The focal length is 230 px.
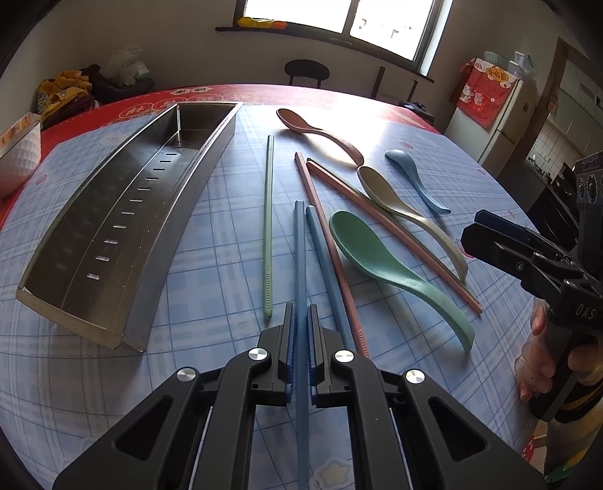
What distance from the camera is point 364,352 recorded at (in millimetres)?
120

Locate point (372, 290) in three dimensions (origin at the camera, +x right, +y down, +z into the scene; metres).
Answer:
(0.050, 0.027, 0.153)

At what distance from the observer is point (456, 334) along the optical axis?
0.420 ft

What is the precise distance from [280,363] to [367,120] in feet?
1.575

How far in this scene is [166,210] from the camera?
112 mm

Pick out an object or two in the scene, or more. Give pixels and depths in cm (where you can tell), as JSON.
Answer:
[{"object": "steel tray", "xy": [158, 241], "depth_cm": 10.2}, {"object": "blue chopstick", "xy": [299, 256], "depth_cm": 15.8}, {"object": "fridge", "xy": [497, 124]}, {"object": "green chopstick", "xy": [267, 222], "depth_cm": 17.2}]

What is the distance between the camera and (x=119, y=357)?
9.0cm

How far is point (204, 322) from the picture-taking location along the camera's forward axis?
0.118 metres

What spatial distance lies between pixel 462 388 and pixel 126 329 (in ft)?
0.668

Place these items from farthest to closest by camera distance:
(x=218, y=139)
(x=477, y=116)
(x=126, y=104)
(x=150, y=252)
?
(x=477, y=116) > (x=126, y=104) > (x=218, y=139) > (x=150, y=252)

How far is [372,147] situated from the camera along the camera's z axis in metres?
0.315

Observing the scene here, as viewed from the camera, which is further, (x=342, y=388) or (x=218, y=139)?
(x=218, y=139)

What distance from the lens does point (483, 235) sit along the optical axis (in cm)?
9.7

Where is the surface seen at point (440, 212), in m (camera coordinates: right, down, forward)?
(0.157, -0.043, 0.222)

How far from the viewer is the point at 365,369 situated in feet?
0.237

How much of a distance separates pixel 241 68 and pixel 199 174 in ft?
3.922

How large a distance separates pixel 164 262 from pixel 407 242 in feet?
0.614

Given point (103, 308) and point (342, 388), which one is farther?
point (103, 308)
